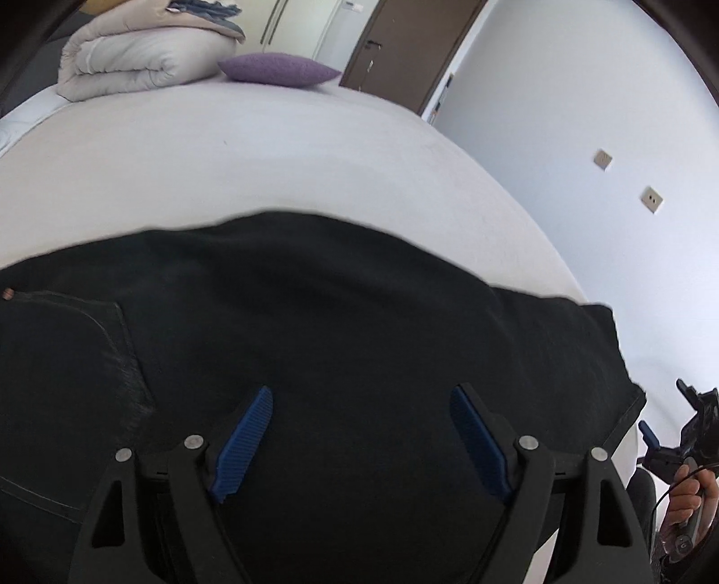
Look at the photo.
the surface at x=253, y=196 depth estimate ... 22.4 cm
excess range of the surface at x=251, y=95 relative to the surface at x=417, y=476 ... 36.7 cm
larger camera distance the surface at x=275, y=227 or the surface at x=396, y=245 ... The surface at x=396, y=245
